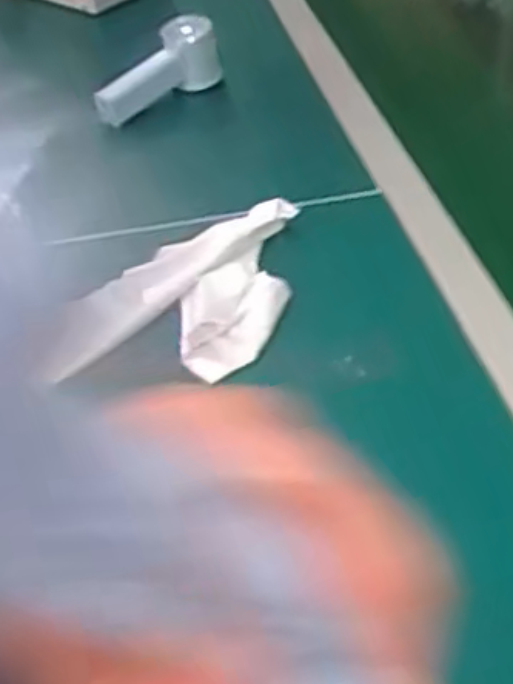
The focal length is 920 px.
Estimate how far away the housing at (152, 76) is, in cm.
96.1
